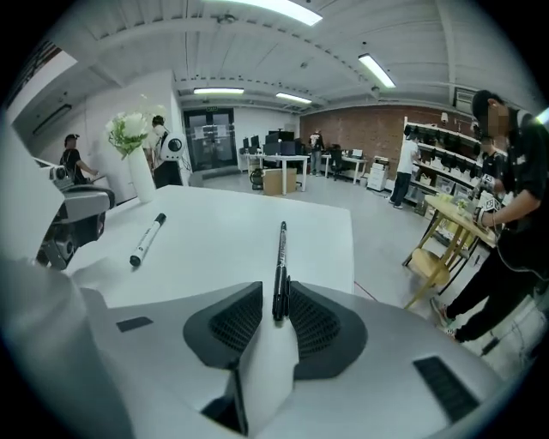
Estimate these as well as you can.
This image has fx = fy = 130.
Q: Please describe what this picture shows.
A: A wide-angle view from a gripper shows writing implements near a white table, with several people, desks and shelves in a large room behind.
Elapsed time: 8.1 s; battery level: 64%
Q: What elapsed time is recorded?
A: The recorded elapsed time is 8.1 s.
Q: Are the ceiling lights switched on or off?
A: Switched on
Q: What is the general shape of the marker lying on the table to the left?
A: Long and cylindrical
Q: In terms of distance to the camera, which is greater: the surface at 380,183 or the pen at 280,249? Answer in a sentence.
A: In this photo, of the surface at 380,183 and the pen at 280,249, the more distant one is the surface at 380,183.
